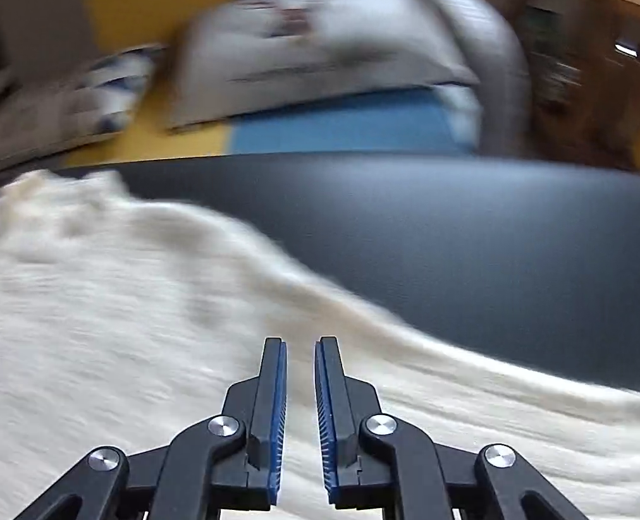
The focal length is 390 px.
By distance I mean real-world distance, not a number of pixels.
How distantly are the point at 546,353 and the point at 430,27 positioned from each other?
24.96 inches

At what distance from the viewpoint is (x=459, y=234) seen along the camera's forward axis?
0.22 m

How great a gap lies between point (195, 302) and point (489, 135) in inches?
17.48

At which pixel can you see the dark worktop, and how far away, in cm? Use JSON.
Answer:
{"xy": [523, 257], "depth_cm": 20.9}

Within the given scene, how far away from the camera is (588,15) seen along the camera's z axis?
59.3cm

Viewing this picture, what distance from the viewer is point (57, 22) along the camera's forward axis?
0.71 meters

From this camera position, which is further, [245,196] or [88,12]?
[88,12]

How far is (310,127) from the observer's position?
0.61 meters

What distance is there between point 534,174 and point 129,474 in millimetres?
286

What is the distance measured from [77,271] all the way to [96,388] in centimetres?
9.0

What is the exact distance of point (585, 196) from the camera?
22.9 centimetres

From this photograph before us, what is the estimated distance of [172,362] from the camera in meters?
0.18

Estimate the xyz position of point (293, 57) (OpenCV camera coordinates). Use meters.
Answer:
(-0.042, -0.347, 0.603)

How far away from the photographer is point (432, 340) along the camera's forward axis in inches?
7.09

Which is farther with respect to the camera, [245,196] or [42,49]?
[42,49]

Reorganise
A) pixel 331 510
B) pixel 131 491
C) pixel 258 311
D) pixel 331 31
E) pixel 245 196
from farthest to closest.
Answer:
1. pixel 331 31
2. pixel 245 196
3. pixel 258 311
4. pixel 331 510
5. pixel 131 491

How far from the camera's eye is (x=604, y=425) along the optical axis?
5.42 inches

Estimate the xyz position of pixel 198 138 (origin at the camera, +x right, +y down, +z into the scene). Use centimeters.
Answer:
(-21.0, -21.2, 63.4)
